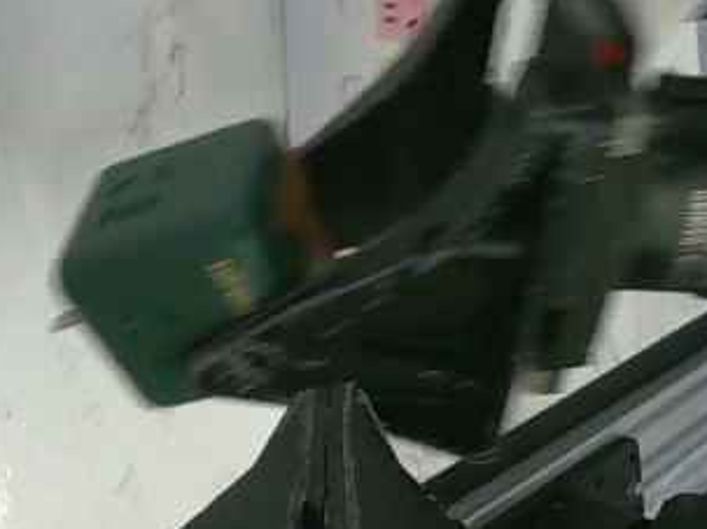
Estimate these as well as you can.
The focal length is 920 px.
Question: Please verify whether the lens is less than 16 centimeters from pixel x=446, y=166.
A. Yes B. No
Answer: B

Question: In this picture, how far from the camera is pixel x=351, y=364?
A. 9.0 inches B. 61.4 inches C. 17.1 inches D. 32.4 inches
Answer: A

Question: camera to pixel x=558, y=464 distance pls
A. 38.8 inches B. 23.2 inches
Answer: B

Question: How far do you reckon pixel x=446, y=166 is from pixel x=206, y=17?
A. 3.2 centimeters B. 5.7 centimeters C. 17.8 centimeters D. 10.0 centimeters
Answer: C

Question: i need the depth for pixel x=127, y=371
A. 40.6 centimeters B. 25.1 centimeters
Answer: B

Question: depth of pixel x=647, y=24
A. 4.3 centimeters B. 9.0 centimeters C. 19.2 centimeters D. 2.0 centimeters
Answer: C

